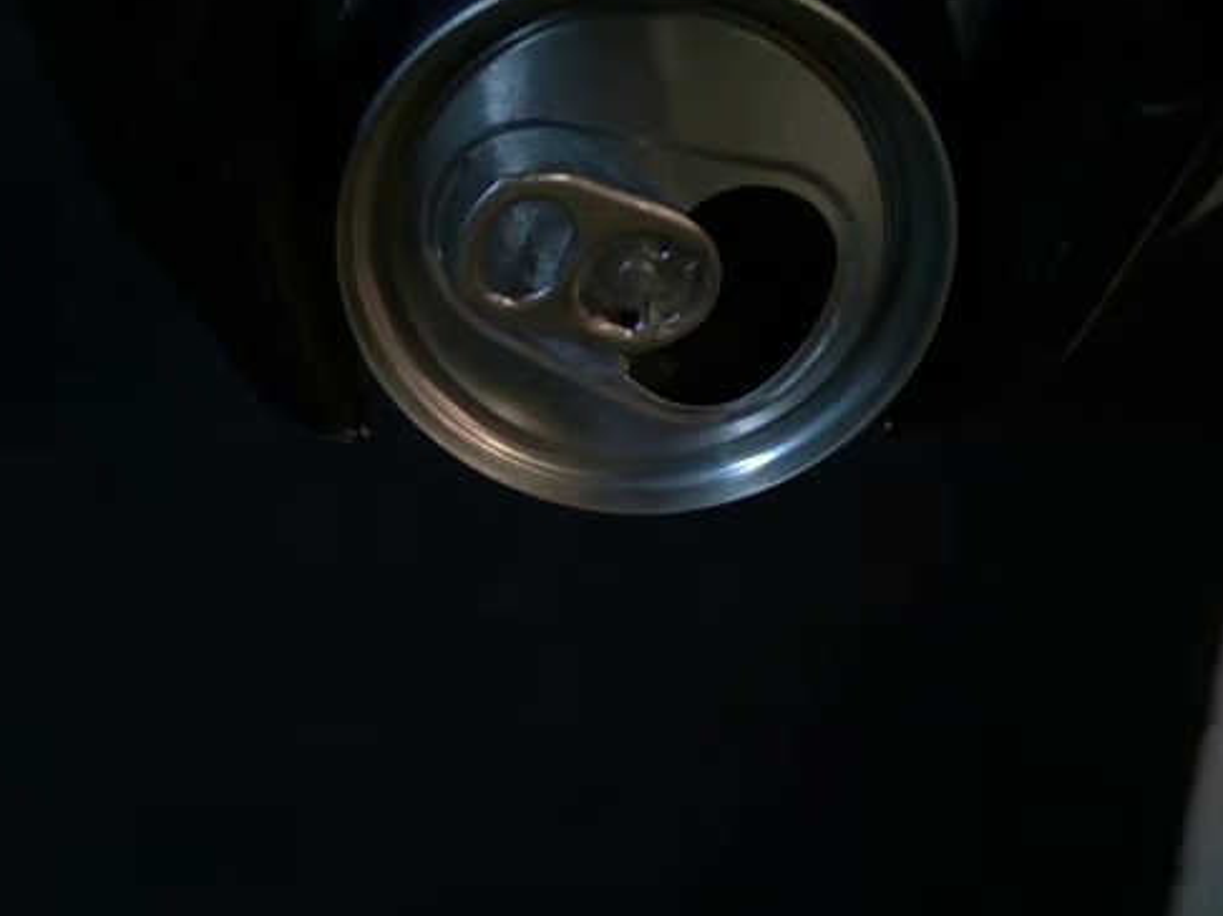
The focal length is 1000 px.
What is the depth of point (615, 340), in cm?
8.8
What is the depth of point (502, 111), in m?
0.07
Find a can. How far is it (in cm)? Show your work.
Position in the image: (647, 215)
Opposite edges: (338, 217), (954, 217)
Size in the image = 954 - 338 = 616 px
True size ≈ 4.8 cm
Distance from the camera = focal length · true size / size in the image = 1000 · 4.8 / 616 = 7.8 cm
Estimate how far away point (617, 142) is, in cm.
7.6
